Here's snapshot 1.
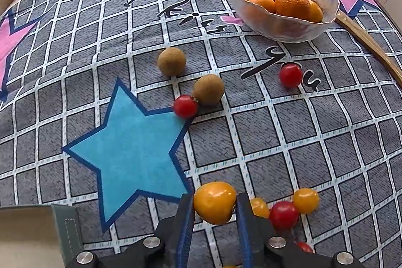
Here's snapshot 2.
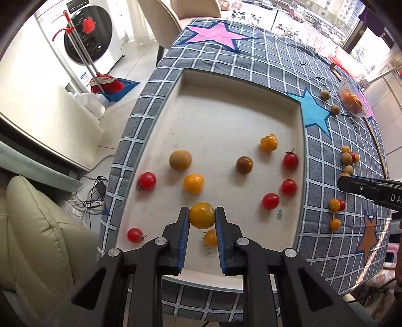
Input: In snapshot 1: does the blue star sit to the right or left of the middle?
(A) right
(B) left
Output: (B) left
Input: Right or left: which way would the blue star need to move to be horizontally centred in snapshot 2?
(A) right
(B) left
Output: (B) left
